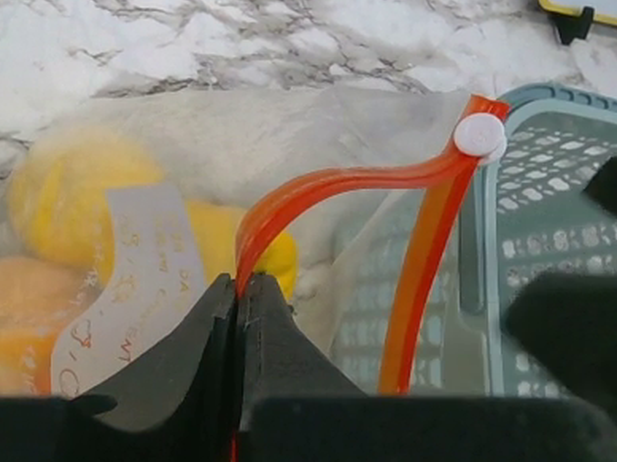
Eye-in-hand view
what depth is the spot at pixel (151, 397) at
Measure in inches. About 3.0 in from the camera.
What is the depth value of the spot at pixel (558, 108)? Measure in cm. It's 33.1 cm away.
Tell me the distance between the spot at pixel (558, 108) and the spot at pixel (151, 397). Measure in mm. Roughly 308 mm.
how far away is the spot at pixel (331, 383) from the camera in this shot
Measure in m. Maybe 0.083 m.
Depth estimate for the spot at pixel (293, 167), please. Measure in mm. 448 mm, roughly.
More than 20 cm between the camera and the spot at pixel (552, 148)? yes
